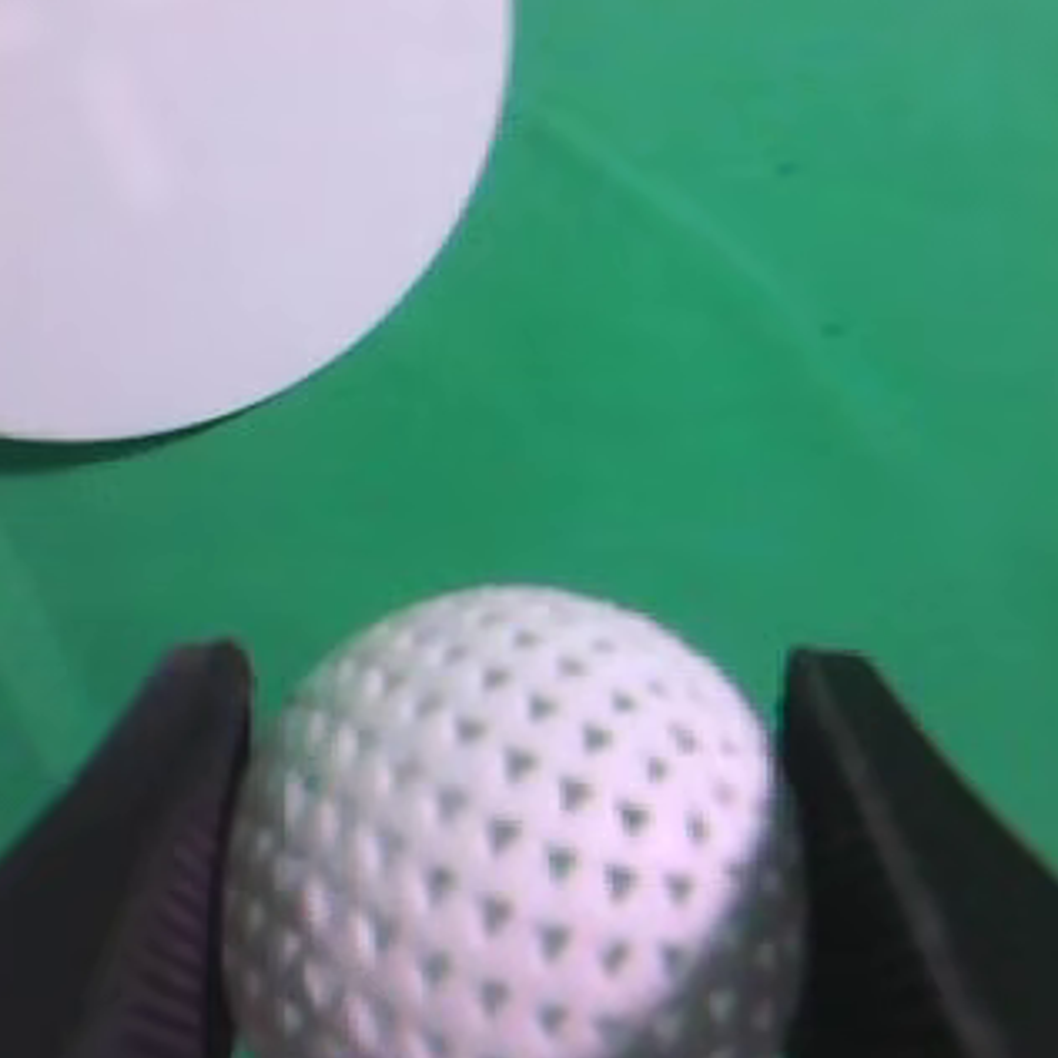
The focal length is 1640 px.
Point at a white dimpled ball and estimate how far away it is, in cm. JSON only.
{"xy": [513, 858], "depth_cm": 9.8}
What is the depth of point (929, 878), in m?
0.087
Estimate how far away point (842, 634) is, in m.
0.246
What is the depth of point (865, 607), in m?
0.246
